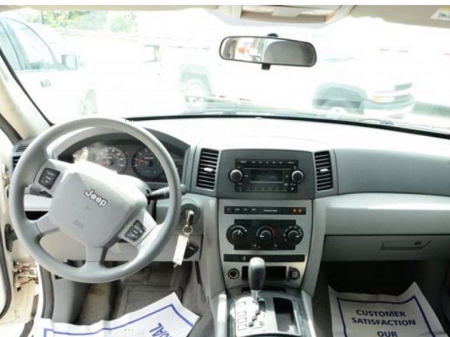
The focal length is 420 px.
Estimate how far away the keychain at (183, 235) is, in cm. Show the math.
Opposite edges: (192, 210), (174, 267)
Physical span ≈ 27.6 cm
Apparent span = √((192 − 174)² + (267 − 210)²) = 60 px
Distance from the camera = focal length × physical span / apparent span = 420 × 27.6 / 60 = 193.2 cm
